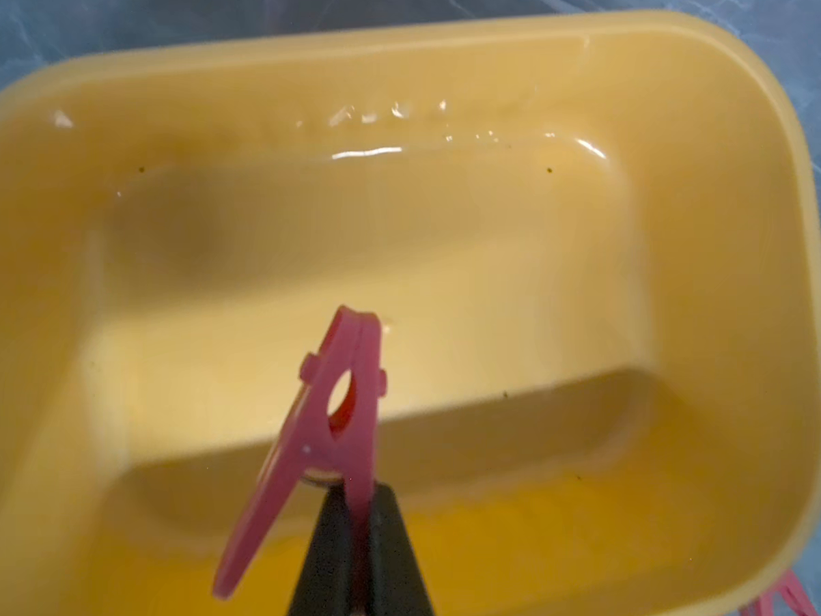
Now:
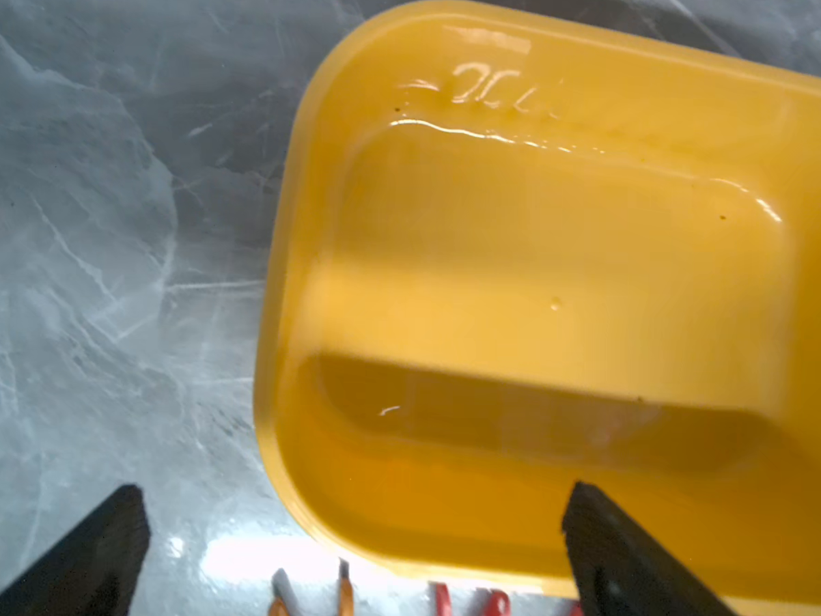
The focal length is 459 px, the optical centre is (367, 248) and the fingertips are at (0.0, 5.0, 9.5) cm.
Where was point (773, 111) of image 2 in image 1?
[531, 62]
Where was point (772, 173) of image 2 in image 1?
[581, 109]
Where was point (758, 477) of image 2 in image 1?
[646, 436]
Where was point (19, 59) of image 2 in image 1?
out of view
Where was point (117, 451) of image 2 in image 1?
out of view
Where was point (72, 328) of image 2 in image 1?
out of view
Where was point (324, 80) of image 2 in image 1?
out of view
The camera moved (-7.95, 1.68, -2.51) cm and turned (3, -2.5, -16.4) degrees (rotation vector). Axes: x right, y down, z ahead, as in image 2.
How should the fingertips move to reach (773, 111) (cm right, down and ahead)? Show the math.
Match in image 1: (531, 62)
Lens distortion: small
With the camera's turn undone = (531, 62) rotated by (-3, 2.5, 16.4) degrees = (594, 142)
Parallax in x = 594 − 773 = -179 px
Pixels from centre = 594 − 367 = 227 px
Depth = (focal length × move right − pixels from centre × move ahead) ÷ parallax = (459 × (-7.95) − 227 × (-2.51)) ÷ (-179) = (-3649.05 − (-569.77)) ÷ (-179) = -3079.28 ÷ (-179) = 17.2 cm
Right of the camera ≈ 15.3 cm
Down from the camera ≈ -4.8 cm
Offset = (right, down, depth) − fingertips = (15.3, -4.8, 17.2) − (0.0, 5.0, 9.5) = (15.3, -9.8, 7.7) cm
Would closing now pinch that exact spot? no
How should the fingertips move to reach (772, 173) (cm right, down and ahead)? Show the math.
Match in image 1: (581, 109)
Lens distortion: small
With the camera's turn undone = (581, 109) rotated by (-3, 2.5, 16.4) degrees = (631, 201)
Parallax in x = 631 − 772 = -141 px
Pixels from centre = 631 − 367 = 264 px
Depth = (focal length × move right − pixels from centre × move ahead) ÷ parallax = (459 × (-7.95) − 264 × (-2.51)) ÷ (-141) = (-3649.05 − (-662.64)) ÷ (-141) = -2986.41 ÷ (-141) = 21.2 cm
Right of the camera ≈ 18.8 cm
Down from the camera ≈ -3.2 cm
Offset = (right, down, depth) − fingertips = (18.8, -3.2, 21.2) − (0.0, 5.0, 9.5) = (18.8, -8.2, 11.7) cm
Would closing now pinch that exact spot? no
